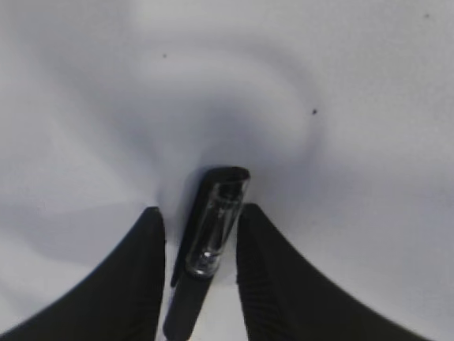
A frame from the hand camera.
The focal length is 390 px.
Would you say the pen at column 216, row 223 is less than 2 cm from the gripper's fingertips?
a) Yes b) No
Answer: a) Yes
